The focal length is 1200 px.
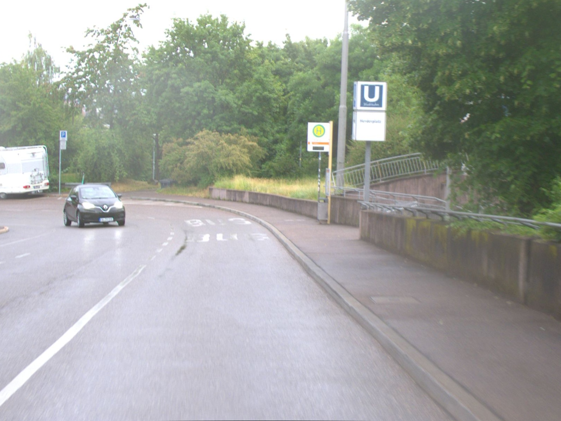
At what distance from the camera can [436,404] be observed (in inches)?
344

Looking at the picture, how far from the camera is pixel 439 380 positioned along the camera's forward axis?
29.4ft

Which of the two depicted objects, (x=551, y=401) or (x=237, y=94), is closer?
(x=551, y=401)

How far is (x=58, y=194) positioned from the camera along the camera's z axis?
231ft

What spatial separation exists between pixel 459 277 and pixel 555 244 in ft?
16.4

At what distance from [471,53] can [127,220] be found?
27701 mm

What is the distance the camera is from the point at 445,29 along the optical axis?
17.5 meters

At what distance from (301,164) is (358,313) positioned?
61.6m

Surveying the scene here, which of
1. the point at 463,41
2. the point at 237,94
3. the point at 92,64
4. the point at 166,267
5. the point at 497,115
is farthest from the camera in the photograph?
the point at 92,64

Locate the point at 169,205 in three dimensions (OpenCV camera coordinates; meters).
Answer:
(-5.36, -0.24, 58.16)

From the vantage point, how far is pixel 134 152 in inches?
2885

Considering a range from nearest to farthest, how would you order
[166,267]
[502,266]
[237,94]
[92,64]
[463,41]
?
[502,266] < [463,41] < [166,267] < [237,94] < [92,64]

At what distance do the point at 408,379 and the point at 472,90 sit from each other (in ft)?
28.4

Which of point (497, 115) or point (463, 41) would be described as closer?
point (463, 41)

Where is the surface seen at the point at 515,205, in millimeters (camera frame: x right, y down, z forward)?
(3546, -82, 18200)

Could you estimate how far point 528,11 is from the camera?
1756 centimetres

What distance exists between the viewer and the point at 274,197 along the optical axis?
5341 cm

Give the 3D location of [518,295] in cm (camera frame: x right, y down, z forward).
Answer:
(288, 102, 1462)

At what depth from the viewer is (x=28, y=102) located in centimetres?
7547

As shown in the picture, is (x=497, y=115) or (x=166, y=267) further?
(x=166, y=267)

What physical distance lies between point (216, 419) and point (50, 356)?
128 inches

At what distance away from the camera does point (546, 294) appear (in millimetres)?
13390

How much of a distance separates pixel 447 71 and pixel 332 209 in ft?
67.9
